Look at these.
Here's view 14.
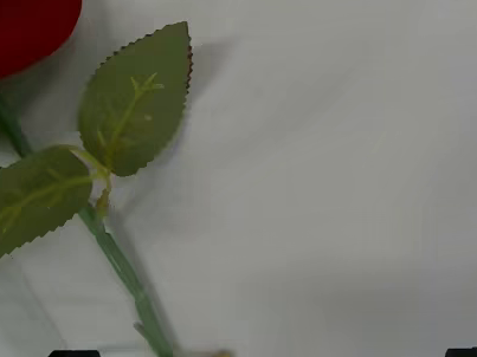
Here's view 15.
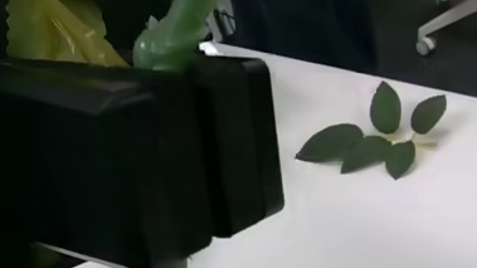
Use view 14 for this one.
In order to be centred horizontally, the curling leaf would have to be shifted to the right.
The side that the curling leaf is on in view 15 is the right.
